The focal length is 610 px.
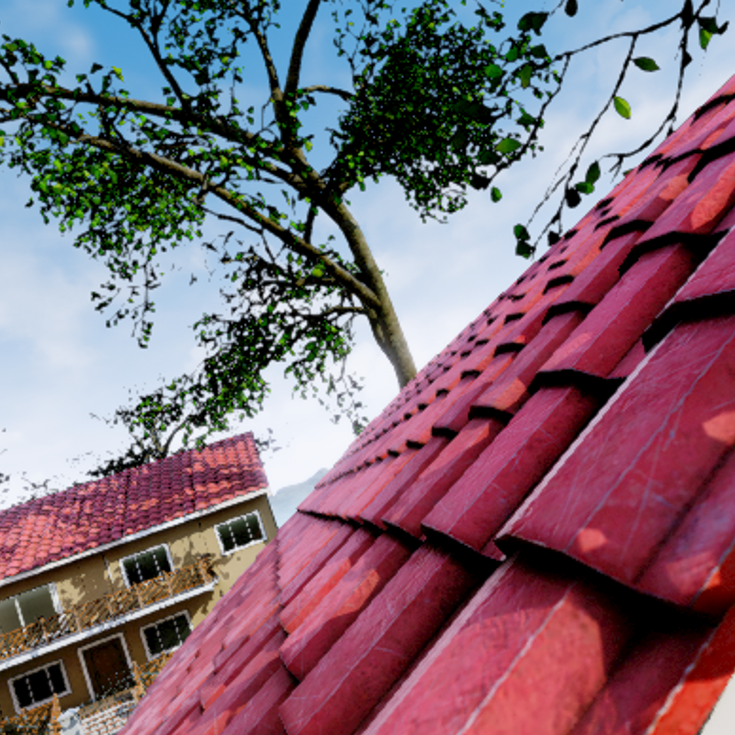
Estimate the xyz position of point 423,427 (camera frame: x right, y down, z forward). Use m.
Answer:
(0.30, 0.31, 3.06)

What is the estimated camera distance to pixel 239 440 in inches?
1286

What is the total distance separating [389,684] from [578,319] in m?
1.35

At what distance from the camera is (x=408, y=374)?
24.6 metres

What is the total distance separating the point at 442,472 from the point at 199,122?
86.8ft

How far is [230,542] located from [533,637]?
28495mm

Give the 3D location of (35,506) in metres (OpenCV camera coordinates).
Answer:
(-15.71, 6.77, 30.60)

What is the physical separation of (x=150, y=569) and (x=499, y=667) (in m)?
29.0

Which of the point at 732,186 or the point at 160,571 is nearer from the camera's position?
the point at 732,186

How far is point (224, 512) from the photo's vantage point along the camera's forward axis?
2772cm

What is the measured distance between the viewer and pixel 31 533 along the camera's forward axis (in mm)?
28325

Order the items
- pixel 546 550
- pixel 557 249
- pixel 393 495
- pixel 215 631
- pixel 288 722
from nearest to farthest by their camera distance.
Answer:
pixel 546 550 → pixel 288 722 → pixel 393 495 → pixel 557 249 → pixel 215 631

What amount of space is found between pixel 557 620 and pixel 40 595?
121ft

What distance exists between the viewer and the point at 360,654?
1.20m

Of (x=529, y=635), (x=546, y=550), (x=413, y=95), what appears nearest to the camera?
(x=529, y=635)

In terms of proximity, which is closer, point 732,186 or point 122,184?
point 732,186

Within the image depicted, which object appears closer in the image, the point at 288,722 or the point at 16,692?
the point at 288,722

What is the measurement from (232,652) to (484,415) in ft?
6.83

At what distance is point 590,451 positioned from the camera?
0.86 m

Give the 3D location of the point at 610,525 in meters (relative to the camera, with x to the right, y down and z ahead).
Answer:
(0.31, 0.20, 0.73)

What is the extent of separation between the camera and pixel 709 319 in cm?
91

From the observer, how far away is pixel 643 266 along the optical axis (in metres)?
1.56

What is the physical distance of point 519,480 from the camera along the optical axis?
1271 mm
